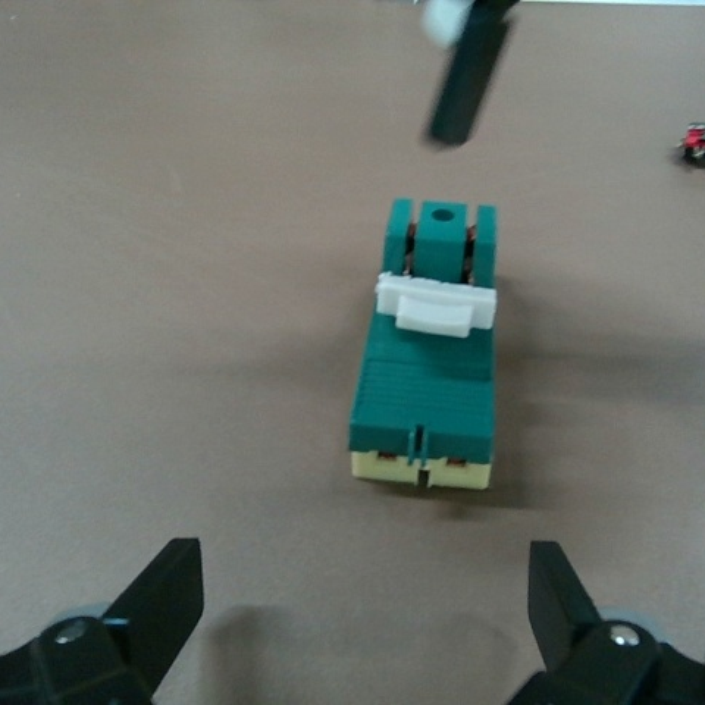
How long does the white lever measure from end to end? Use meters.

0.037m

